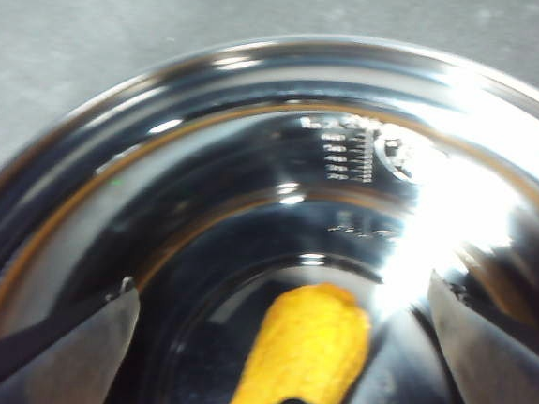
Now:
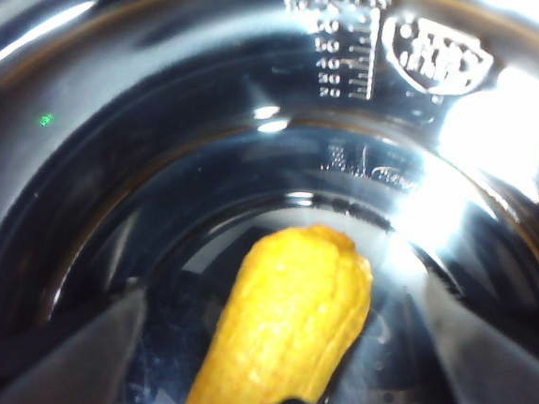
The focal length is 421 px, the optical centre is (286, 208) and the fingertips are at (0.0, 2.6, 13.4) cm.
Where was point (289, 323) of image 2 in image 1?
[303, 362]
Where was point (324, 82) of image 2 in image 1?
[332, 170]
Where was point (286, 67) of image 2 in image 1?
[303, 160]
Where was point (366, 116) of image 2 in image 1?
[366, 193]
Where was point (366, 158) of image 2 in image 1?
[367, 226]
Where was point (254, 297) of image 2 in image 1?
[276, 342]
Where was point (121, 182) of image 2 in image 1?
[166, 243]
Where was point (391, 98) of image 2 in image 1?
[384, 182]
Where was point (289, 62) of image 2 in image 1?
[304, 156]
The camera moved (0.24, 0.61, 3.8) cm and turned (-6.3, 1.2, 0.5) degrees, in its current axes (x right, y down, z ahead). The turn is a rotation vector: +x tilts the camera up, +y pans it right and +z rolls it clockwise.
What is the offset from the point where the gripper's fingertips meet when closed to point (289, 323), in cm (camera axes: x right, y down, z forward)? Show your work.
In image 1: (303, 362)
Lens distortion: small, but there's too little parallax to triangulate reliably
Depth by eye ≈ 11.2 cm
Right of the camera = (x − centre x) × depth ÷ focal length = (289 − 286) × 11.2 ÷ 421 = 0.1 cm
Down from the camera = (y − centre y) × depth ÷ focal length = (323 − 208) × 11.2 ÷ 421 = 3.1 cm
From the fingertips = (right, down, depth) − fingertips = (0.1, 3.1, 11.2) − (0.0, 2.6, 13.4) = (0.1, 0.5, -2.2) cm
Between the fingers? yes
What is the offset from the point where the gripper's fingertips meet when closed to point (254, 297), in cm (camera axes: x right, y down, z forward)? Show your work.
In image 1: (276, 342)
Lens distortion: small
Corrected for the turn = (276, 342) rotated by (6.3, -1.2, -0.5) degrees = (269, 293)
Shift in x = 269 − 254 = 15 px
Pixels from centre = 269 − 286 = -17 px
Depth = (focal length × move right − pixels from centre × move ahead) ÷ shift = (421 × 0.24 − (-17) × 3.8) ÷ 15 = (101.04 − (-64.6)) ÷ 15 = 165.64 ÷ 15 = 11.0 cm
Right of the camera = (x − centre x) × depth ÷ focal length = (254 − 286) × 11.0 ÷ 421 = -0.8 cm
Down from the camera = (y − centre y) × depth ÷ focal length = (297 − 208) × 11.0 ÷ 421 = 2.3 cm
From the fingertips = (right, down, depth) − fingertips = (-0.8, 2.3, 11.0) − (0.0, 2.6, 13.4) = (-0.8, -0.3, -2.4) cm
Between the fingers? maybe
